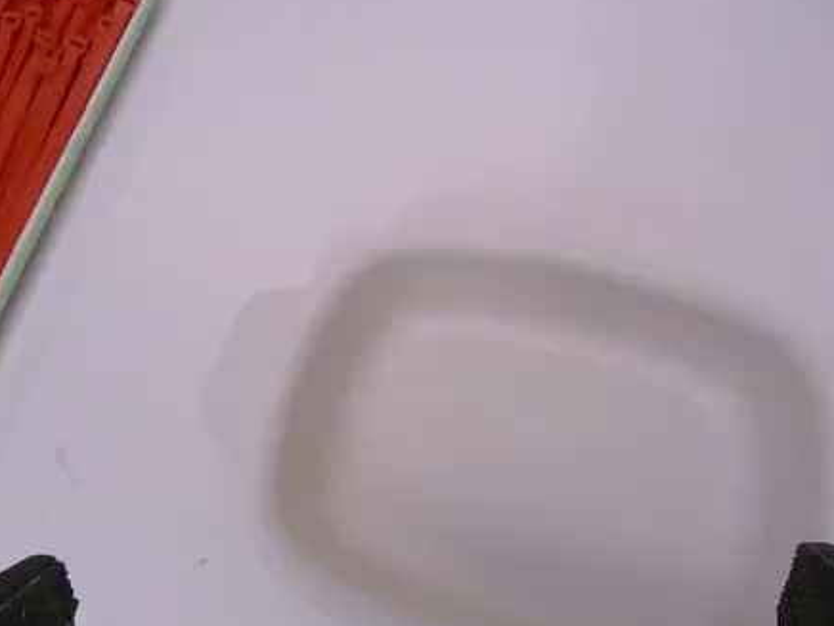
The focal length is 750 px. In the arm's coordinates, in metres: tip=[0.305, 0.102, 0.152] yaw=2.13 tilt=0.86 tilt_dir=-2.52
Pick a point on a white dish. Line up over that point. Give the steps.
White dish: pixel (548, 425)
Spot straight below the gripper: (467, 623)
Error right in the picture ≈ 0.032 m
Error up in the picture ≈ 0.071 m
Picture right, in the arm's axes = (cos(yaw), sin(yaw)) = (cos(2.13), sin(2.13)) = (-0.531, 0.848)
Picture up, in the arm's axes = (-sin(yaw), cos(yaw)) = (-0.848, -0.531)
Move = error right × picture right + error up × picture up = 0.032 × (-0.531, 0.848) + 0.071 × (-0.848, -0.531) = (-0.077, -0.011) m
Target = tip + move = (0.305, 0.102) + (-0.077, -0.011) = (0.228, 0.091) m
Distance to move = √((-0.077)² + (-0.011)²) = 0.078 m
Lined up to begin with (within 0.02 m)? 0.078 ≥ 0.02, so no
